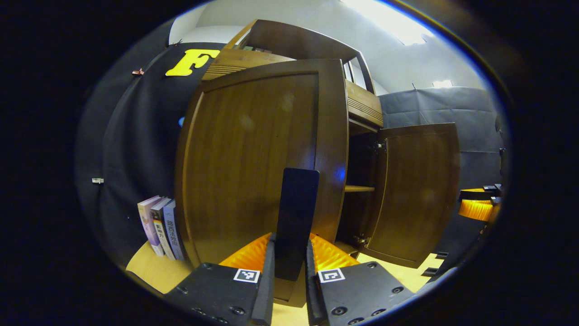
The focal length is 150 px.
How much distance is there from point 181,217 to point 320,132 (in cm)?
28.4

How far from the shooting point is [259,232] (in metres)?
0.16

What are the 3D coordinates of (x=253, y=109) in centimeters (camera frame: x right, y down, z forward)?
(-4.7, -8.6, 17.8)

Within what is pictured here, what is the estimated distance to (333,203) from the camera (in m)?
0.14

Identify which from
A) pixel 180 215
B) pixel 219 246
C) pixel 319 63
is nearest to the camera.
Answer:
pixel 319 63

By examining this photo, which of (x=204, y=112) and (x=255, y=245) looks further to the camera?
(x=204, y=112)

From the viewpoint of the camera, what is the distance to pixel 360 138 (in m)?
0.50

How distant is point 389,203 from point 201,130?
526 millimetres

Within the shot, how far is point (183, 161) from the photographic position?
205 millimetres

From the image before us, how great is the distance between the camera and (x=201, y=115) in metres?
0.21

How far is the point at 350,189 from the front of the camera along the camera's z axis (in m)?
0.38

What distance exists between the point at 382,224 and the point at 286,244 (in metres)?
0.43

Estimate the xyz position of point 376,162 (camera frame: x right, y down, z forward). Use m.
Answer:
(0.297, -0.011, 0.424)

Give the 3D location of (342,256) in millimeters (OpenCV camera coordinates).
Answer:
(40, 77, 82)

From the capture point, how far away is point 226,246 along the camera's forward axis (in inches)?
6.95

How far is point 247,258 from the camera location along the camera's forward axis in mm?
84

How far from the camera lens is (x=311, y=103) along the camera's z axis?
0.16 m

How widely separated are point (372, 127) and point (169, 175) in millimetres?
892

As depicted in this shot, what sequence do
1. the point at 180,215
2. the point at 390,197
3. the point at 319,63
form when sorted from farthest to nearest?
1. the point at 390,197
2. the point at 180,215
3. the point at 319,63

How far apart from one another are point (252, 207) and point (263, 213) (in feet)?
0.06

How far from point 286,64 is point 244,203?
0.23m

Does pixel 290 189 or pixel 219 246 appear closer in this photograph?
pixel 290 189

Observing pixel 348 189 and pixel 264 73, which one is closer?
pixel 264 73
